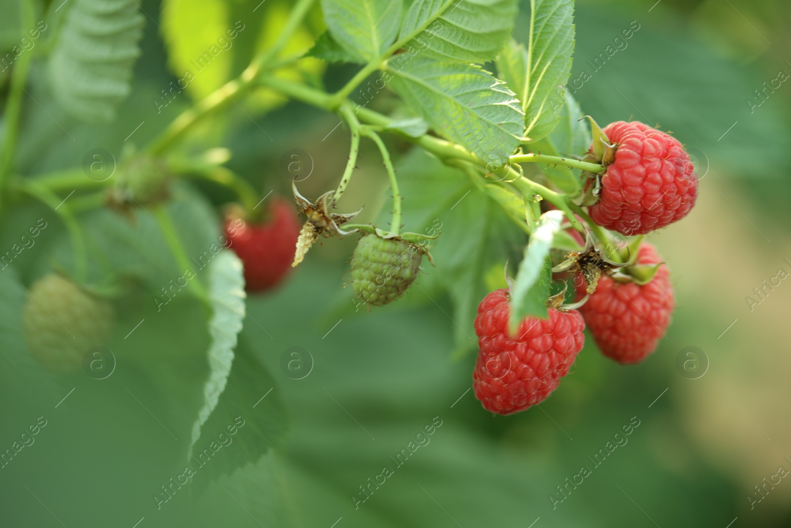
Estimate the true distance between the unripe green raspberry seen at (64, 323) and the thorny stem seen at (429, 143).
around 84 mm
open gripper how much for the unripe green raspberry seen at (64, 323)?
around 19 mm
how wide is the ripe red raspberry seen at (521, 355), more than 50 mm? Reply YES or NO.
NO
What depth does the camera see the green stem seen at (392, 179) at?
around 127 mm
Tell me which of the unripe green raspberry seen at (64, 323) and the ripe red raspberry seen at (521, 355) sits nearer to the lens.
the ripe red raspberry
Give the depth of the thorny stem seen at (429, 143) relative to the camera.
around 134 mm
